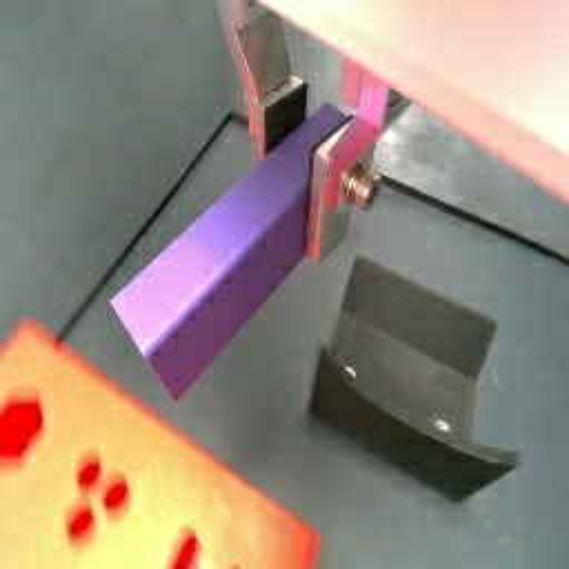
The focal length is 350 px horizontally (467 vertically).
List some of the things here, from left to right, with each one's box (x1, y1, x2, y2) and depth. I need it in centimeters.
orange board with holes: [0, 322, 318, 569]; 20.8 cm
black plastic bracket: [311, 258, 518, 500]; 29.2 cm

